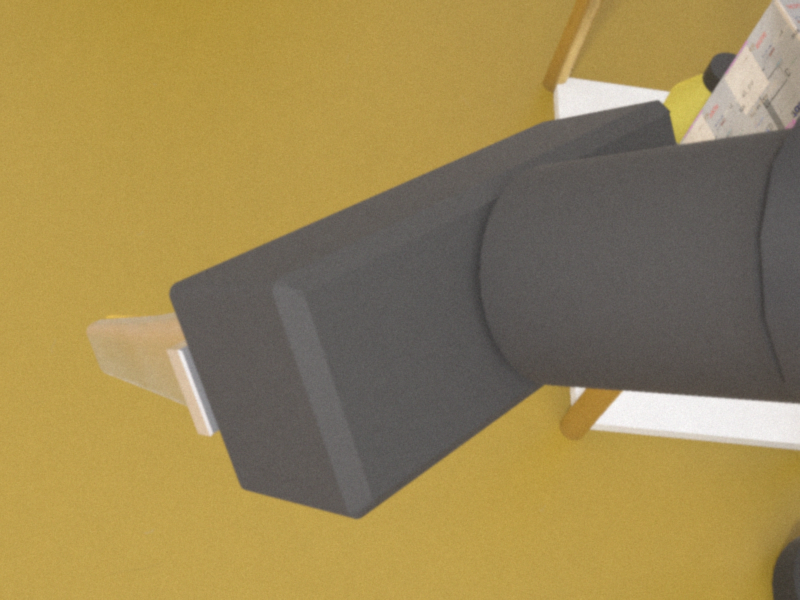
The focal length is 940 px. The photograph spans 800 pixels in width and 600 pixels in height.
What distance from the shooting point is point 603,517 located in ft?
2.00

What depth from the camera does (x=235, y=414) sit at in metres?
0.19

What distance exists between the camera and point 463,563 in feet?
1.90

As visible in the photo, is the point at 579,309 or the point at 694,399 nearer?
the point at 579,309

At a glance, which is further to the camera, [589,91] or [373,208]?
[589,91]

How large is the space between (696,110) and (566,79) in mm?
159

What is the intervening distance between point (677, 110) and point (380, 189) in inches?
8.62

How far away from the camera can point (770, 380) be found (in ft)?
0.49

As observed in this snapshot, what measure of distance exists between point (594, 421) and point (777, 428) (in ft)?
0.47

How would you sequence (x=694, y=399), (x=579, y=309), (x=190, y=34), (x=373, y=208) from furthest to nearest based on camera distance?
(x=190, y=34) > (x=694, y=399) > (x=373, y=208) > (x=579, y=309)

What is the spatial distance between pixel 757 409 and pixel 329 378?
0.56 meters

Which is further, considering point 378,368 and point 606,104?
point 606,104

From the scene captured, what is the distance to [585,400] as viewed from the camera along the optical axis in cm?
59.0

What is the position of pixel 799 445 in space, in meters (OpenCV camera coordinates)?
(0.275, 0.100, 0.649)

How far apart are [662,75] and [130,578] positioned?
0.59 m

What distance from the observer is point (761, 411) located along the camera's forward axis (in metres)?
0.65

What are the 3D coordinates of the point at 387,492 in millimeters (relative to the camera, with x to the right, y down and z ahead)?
(-2, 35, 172)

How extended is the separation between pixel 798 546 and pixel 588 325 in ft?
1.63

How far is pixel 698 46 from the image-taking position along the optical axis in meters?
0.84

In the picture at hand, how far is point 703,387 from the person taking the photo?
0.529ft

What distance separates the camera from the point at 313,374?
0.535ft

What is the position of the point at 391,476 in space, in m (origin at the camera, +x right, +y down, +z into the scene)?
(-0.002, 0.032, 0.172)

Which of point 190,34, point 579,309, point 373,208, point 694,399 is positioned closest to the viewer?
point 579,309
